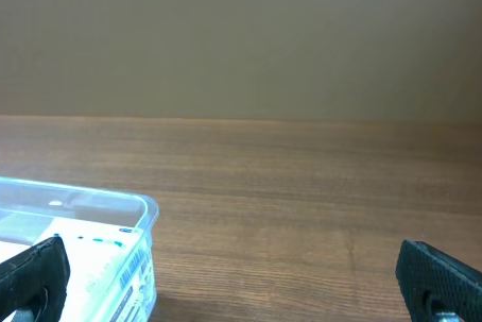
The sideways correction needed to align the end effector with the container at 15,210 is 0.202 m to the left.
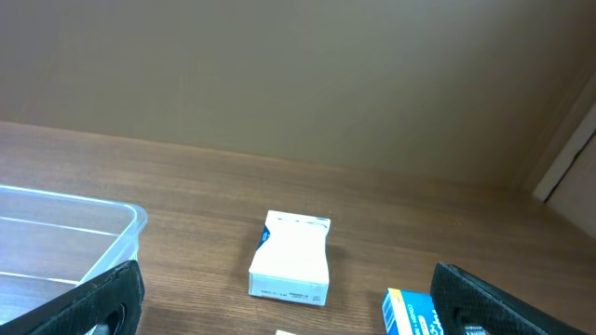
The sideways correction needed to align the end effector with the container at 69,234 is 0.201 m to the left.
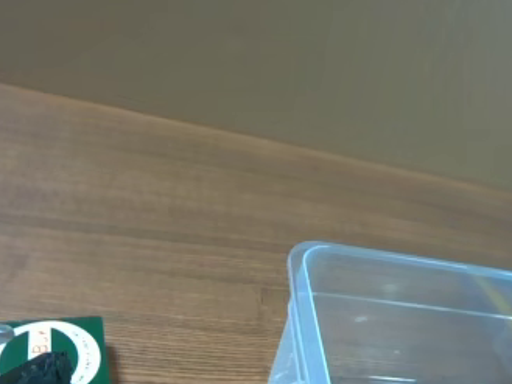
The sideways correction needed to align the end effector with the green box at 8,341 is 0.158 m to the left.
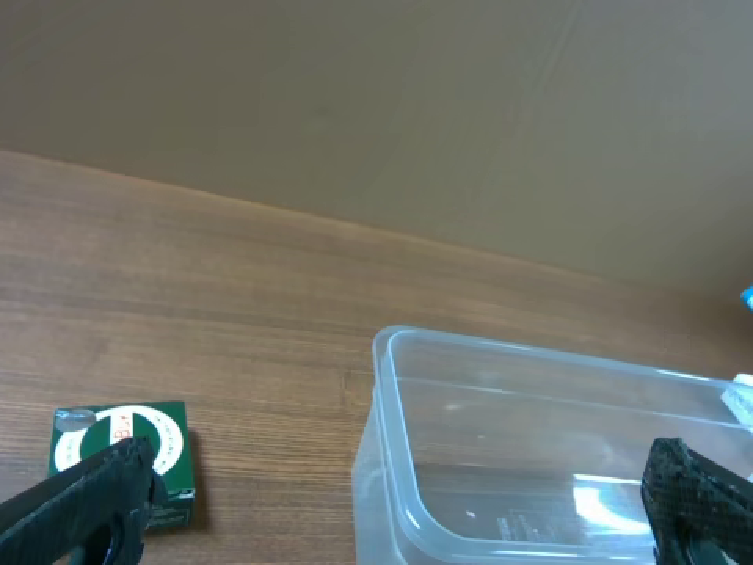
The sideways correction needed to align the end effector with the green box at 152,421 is 0.131 m to the left.
